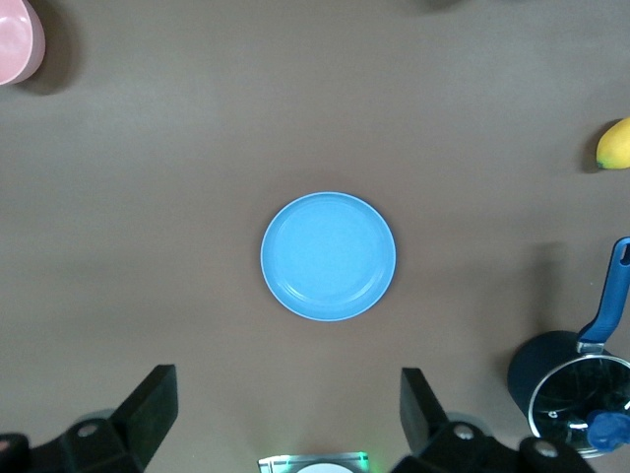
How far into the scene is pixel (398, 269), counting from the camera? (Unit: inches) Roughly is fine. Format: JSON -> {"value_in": 23}
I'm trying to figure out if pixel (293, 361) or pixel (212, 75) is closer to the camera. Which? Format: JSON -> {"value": "pixel (212, 75)"}
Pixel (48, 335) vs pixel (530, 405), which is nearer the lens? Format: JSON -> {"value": "pixel (530, 405)"}
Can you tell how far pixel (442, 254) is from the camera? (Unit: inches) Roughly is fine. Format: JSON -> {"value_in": 23}
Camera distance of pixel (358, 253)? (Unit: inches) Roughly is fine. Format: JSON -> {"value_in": 22}
